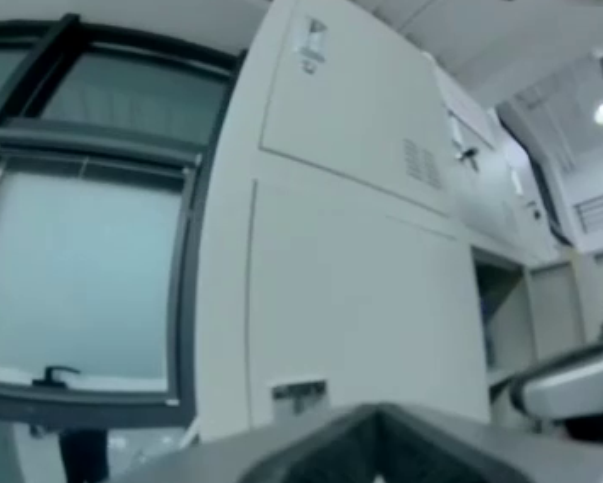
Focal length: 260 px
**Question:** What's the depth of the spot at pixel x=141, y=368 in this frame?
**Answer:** 669 millimetres

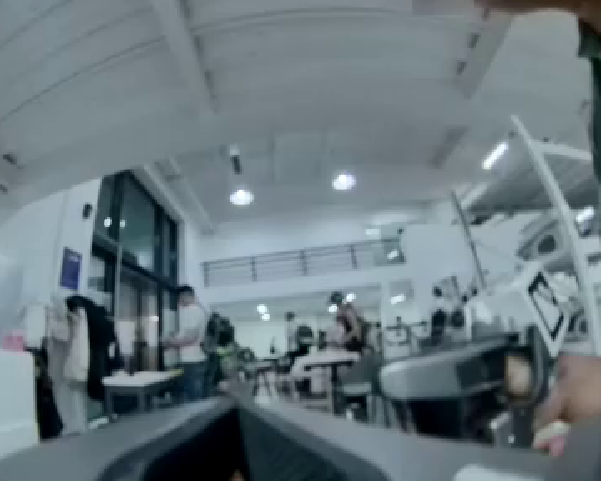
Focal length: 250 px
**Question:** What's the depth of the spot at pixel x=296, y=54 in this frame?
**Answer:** 1376 millimetres

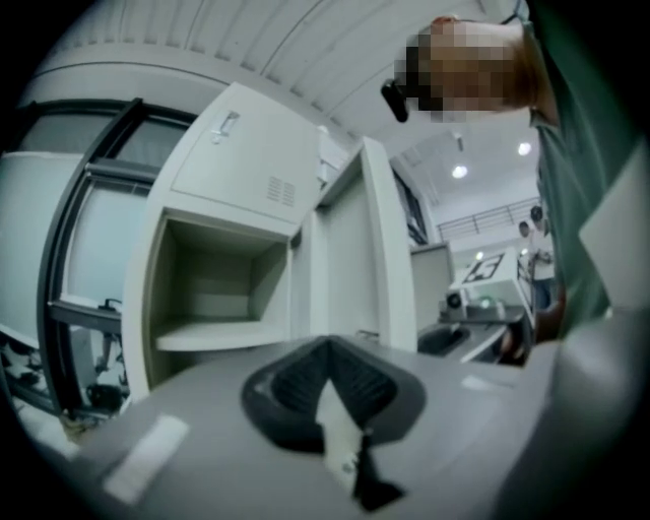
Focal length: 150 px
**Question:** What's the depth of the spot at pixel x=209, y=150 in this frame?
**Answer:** 231 millimetres

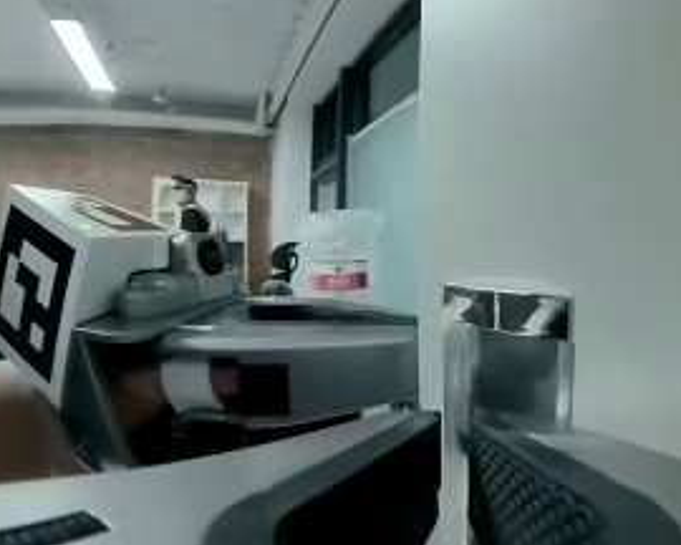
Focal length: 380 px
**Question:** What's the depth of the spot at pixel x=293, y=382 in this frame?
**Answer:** 138 millimetres

